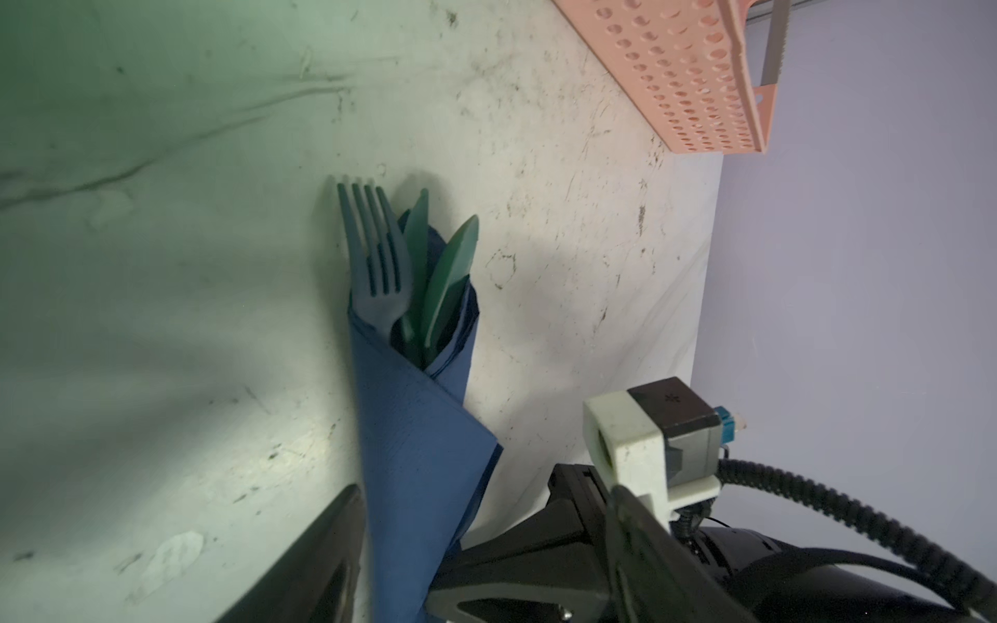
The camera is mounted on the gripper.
<question>How far must the jaws travel forward to reach the level of the fork?</question>
<answer>5.9 centimeters</answer>
<question>The fork — how much sideways and how much up or down to line up?</question>
<answer>Left by 3.7 centimeters, then up by 4.4 centimeters</answer>
